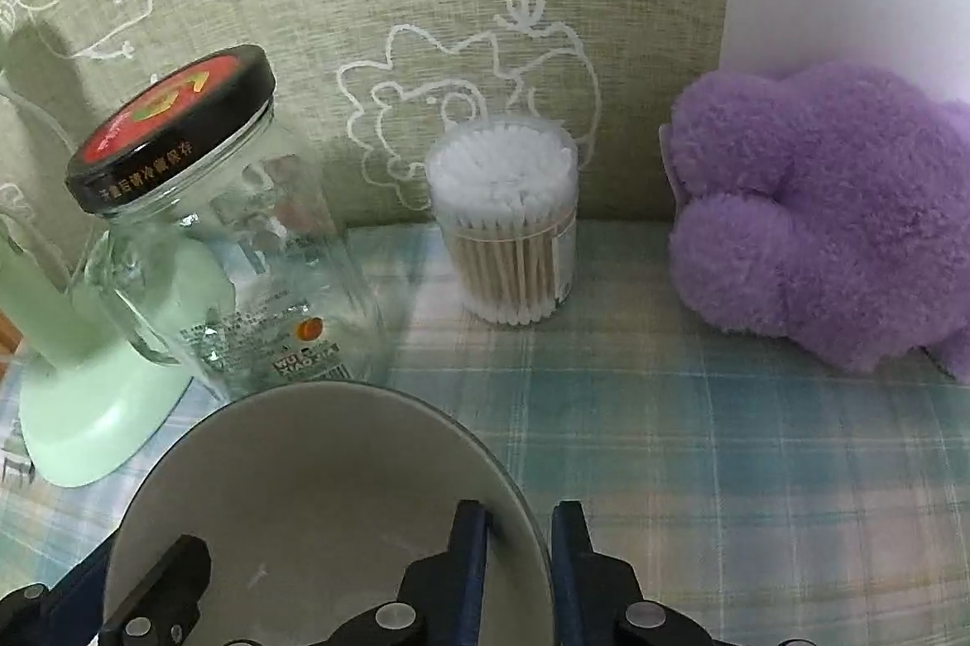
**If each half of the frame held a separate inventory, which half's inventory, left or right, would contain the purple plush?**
Right

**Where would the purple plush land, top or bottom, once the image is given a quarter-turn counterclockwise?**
Top

